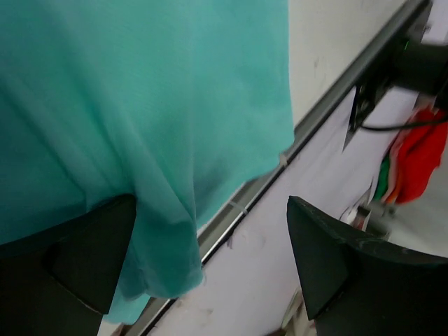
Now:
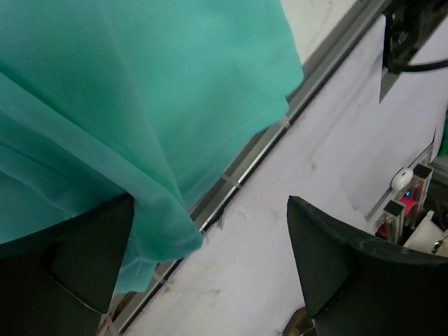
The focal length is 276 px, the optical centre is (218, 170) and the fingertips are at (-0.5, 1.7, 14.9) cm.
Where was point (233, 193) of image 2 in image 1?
[241, 218]
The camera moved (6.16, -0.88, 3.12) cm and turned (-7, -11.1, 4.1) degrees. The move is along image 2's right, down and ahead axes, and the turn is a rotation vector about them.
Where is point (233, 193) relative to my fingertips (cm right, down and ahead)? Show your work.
In image 1: (241, 218)
Lens distortion: small
With the camera's turn undone = (241, 218) rotated by (7, 11.1, -4.1) degrees = (298, 181)
Parallax in x = 298 - 233 = 65 px
Pixels from centre = 298 - 218 = 80 px
Depth = (focal length · move right - pixels from centre · move ahead) / parallax = (276 · 6.16 - 80 · 3.12) / 65 = (1700.16 - 249.6) / 65 = 1450.56 / 65 = 22.3 cm
Right of the camera = (x - centre x) · depth / focal length = (233 - 218) · 22.3 / 276 = 1.2 cm
Down from the camera = (y - centre y) · depth / focal length = (193 - 170) · 22.3 / 276 = 1.9 cm
From the fingertips = (right, down, depth) - fingertips = (1.2, 1.9, 22.3) - (-0.5, 1.7, 14.9) = (1.7, 0.2, 7.4) cm
Between the fingers? no
